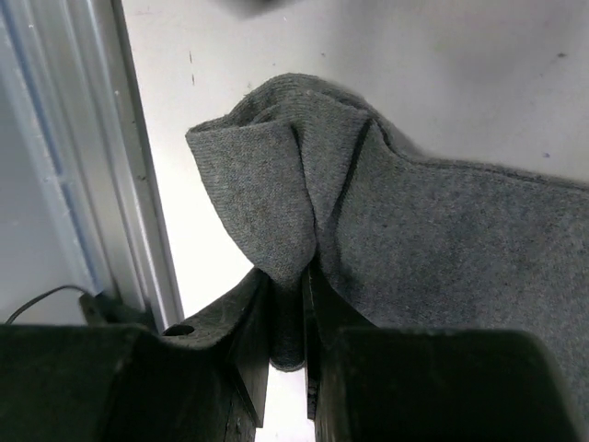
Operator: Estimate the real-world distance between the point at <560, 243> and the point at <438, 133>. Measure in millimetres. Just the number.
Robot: 46
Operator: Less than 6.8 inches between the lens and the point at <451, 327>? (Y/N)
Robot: Y.
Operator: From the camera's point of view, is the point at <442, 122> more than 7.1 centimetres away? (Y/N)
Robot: Y.
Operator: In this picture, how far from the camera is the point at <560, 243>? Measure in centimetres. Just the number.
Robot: 10.1
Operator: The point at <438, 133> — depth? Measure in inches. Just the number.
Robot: 4.2
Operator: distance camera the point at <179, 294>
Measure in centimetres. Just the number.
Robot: 21.3
